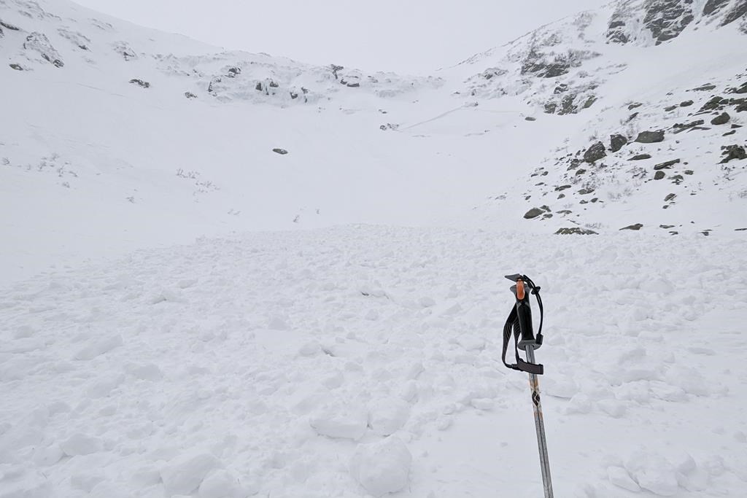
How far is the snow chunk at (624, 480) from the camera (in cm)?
221.3
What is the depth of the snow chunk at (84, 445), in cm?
249.0
